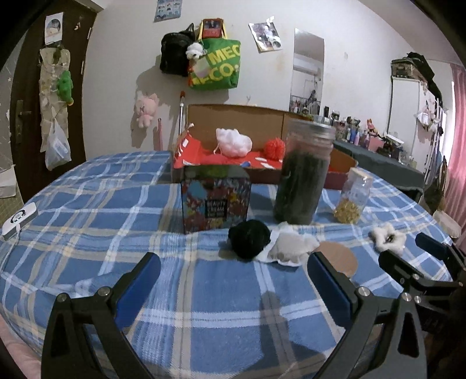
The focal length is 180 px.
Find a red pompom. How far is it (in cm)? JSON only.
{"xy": [274, 148], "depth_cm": 45.3}
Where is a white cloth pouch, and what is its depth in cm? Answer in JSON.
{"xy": [292, 245], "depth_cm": 16.7}
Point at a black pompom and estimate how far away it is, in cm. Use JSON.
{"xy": [249, 242], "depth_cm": 15.2}
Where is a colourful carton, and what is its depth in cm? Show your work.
Position in the image: (215, 198)
Opposite edges: (181, 199), (250, 195)
Size in pixels = √((250 − 181)² + (199 − 195)²) = 69 px
Physical size ≈ 6.7 cm
Depth = focal length × physical size / size in pixels = 180 × 6.7 / 69 = 17.5 cm
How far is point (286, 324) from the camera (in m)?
0.10
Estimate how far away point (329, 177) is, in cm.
29.9
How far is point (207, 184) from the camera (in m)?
0.16
